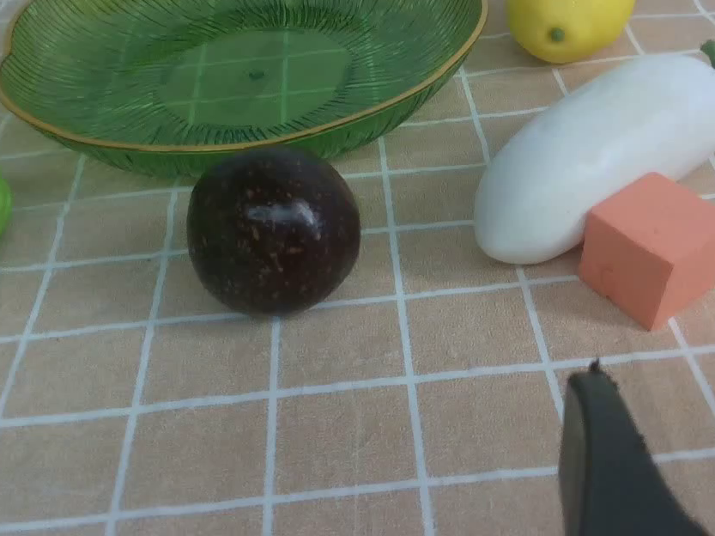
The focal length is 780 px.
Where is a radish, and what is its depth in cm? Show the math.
Pixel: (643, 122)
Opposite edges: (633, 59), (700, 165)
Apparent size = sqrt((700 - 633)^2 + (165 - 59)^2) = 125 px
Physical size: about 4.9 cm
Distance from the camera = focal length * physical size / apparent size = 780 * 4.9 / 125 = 30.6 cm
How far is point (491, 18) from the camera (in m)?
0.463
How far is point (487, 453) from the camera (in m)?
0.248
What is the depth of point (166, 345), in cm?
29.4
